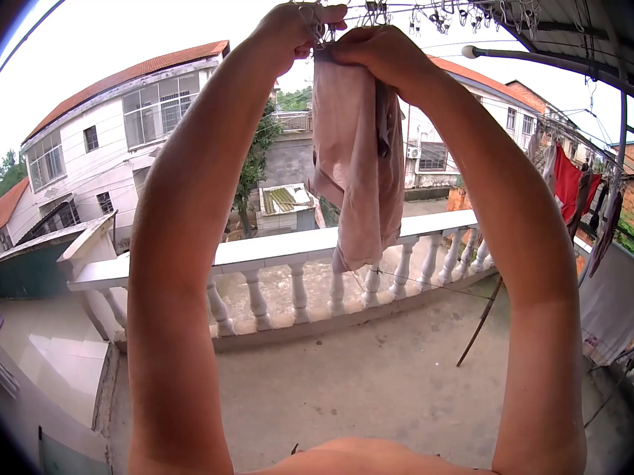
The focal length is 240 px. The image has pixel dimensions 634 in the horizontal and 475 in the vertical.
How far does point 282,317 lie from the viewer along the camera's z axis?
1589mm

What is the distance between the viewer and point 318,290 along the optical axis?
6.213 metres

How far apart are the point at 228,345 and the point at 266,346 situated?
0.894 ft

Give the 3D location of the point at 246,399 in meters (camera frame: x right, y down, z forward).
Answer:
(-0.455, 1.019, 1.240)

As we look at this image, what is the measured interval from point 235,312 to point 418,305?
4996 mm

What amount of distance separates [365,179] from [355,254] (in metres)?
0.091

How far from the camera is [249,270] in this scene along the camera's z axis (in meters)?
1.291

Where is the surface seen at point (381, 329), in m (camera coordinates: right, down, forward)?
(0.484, 0.707, 1.720)

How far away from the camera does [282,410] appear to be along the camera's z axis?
118.0 cm

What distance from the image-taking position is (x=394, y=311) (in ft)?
5.983

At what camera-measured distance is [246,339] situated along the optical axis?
155.6 cm

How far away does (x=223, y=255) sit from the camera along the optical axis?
1236 mm

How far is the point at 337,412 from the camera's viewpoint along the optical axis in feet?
3.876

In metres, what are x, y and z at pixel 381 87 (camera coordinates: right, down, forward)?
(0.064, -0.155, 0.209)

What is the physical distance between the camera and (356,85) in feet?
0.709
